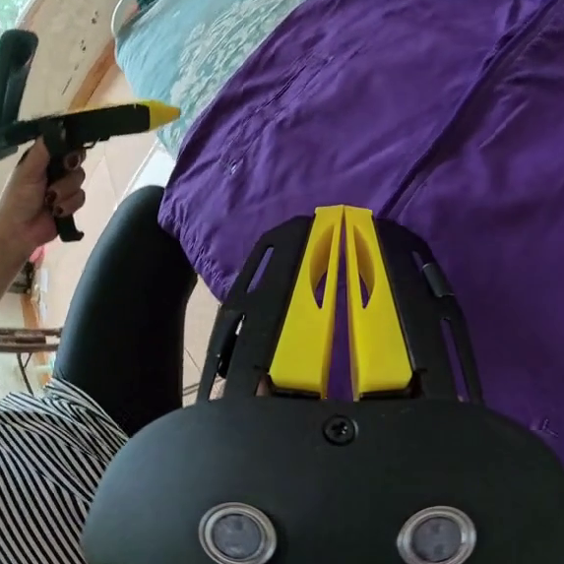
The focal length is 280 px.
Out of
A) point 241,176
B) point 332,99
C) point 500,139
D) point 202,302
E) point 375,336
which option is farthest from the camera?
point 202,302

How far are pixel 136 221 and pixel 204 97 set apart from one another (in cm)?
18.8

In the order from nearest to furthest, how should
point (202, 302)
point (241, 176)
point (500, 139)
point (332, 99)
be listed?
point (500, 139)
point (332, 99)
point (241, 176)
point (202, 302)

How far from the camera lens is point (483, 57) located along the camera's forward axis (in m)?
0.136

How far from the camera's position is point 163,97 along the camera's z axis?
37.2cm

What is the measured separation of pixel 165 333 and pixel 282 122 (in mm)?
270

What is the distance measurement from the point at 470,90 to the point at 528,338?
0.201 m

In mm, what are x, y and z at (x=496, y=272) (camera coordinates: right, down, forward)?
(147, 1, 154)

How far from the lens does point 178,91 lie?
1.156 feet

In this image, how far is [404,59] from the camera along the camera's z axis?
17.7 centimetres

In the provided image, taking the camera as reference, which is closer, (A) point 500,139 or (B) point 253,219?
(A) point 500,139

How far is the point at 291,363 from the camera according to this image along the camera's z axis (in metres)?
0.069

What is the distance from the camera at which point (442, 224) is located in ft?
0.550

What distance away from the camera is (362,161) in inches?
8.00

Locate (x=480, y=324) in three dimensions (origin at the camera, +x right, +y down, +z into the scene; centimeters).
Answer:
(13.5, 3.7, 16.1)

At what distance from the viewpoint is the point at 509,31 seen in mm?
115

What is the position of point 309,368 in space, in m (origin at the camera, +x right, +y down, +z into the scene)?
(0.006, 0.021, 0.068)

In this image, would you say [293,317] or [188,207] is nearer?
[293,317]

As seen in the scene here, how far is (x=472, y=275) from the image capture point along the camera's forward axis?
0.527ft

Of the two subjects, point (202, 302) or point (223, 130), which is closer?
point (223, 130)

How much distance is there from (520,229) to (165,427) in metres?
0.220

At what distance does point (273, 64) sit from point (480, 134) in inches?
9.50

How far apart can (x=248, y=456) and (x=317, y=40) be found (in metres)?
0.345
